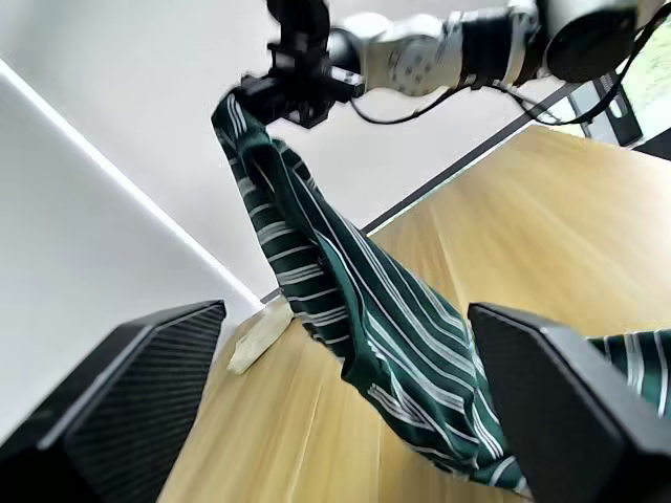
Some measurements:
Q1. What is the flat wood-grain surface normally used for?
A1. It looks like a tabletop, which is normally used for putting things on and working at.

Q2. how far is it the point at (520, 68) to the white wall near (105, 210)
Measure in cm.
A2. 95.1 centimetres

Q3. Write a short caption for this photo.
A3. A robot arm holds up dark green fabric with white stripes above a wooden surface.

Q4. Camera-to-point at (170, 193) range (cm)?
A4. 92.6 centimetres

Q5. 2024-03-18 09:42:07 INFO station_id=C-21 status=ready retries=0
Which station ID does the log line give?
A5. C-21

Q6. What's the camera depth reading for the white wall near (105, 210) (cm)?
A6. 83.5 centimetres

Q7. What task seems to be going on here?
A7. A robot arm is lifting or handling a piece of cloth on a table, perhaps to fold it.

